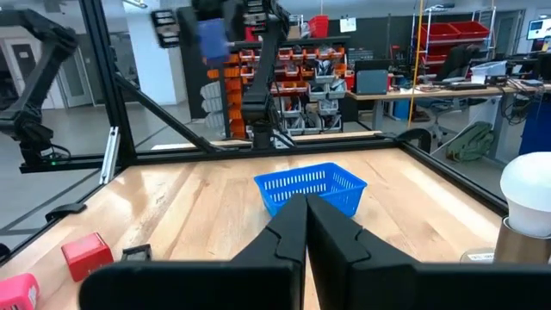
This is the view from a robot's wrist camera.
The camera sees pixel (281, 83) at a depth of 211 centimetres.
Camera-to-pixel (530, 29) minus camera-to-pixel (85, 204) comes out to 278 centimetres.
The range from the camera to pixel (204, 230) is 43 centimetres.
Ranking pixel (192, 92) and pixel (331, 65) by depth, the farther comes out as pixel (192, 92).
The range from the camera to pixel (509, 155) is 260 centimetres.
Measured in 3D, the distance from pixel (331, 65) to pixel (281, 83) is 39 centimetres.
